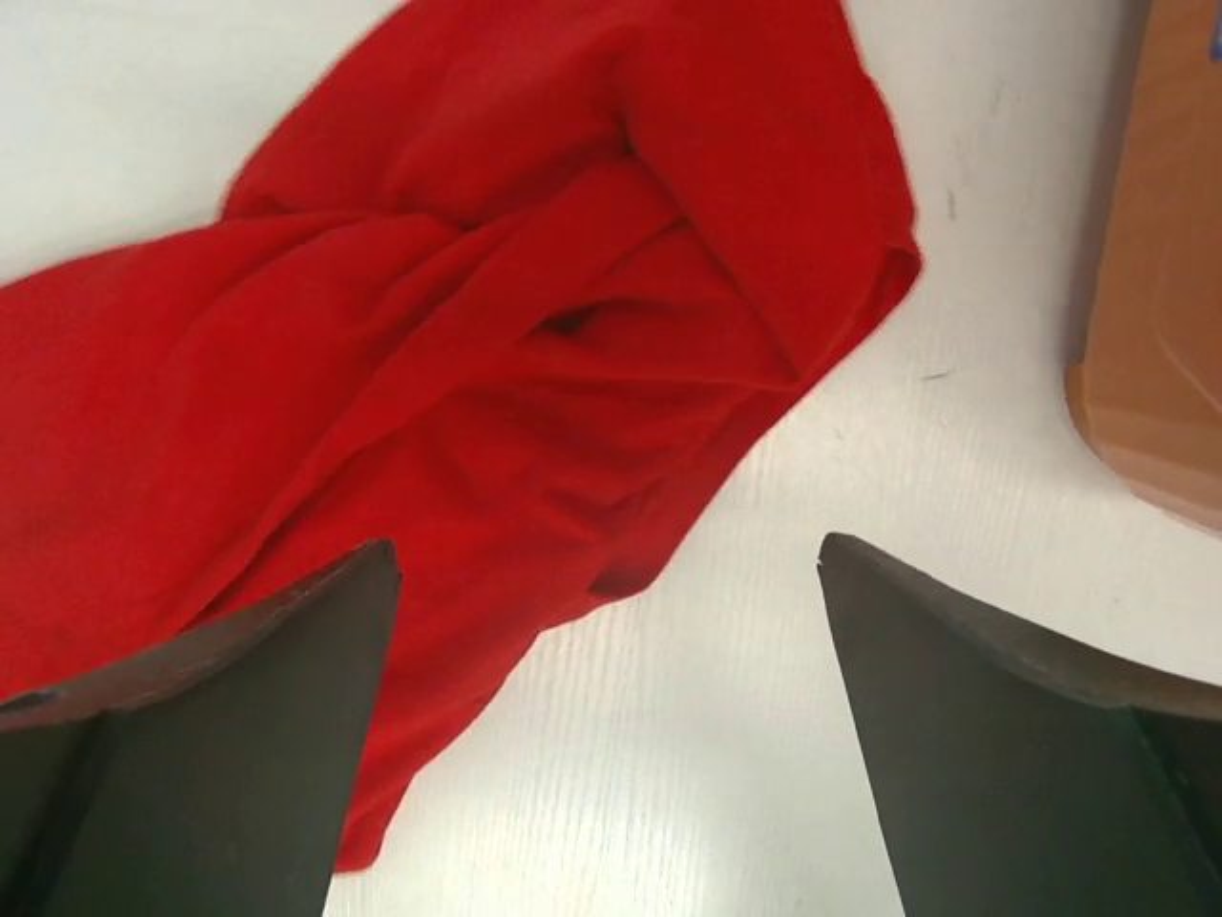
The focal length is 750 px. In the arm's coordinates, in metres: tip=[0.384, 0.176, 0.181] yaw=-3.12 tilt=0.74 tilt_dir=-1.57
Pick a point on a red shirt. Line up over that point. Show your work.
Red shirt: pixel (478, 325)
Where the gripper would land: (607, 453)
Offset right in the image ≈ -0.048 m
Offset up in the image ≈ 0.049 m
Image right, in the arm's axes = (cos(yaw), sin(yaw)) = (cos(-3.12), sin(-3.12)) = (-1.000, -0.022)
Image up, in the arm's axes = (-sin(yaw), cos(yaw)) = (0.022, -1.000)
Move = offset right · image right + offset up · image up = -0.048 · (-1.000, -0.022) + 0.049 · (0.022, -1.000) = (0.049, -0.048) m
Goal = tip + move = (0.384, 0.176) + (0.049, -0.048) = (0.433, 0.128) m
Distance to move = √(0.049² + (-0.048)²) = 0.069 m
Lined up before moving (within 0.02 m)? 0.069 ≥ 0.02, so no
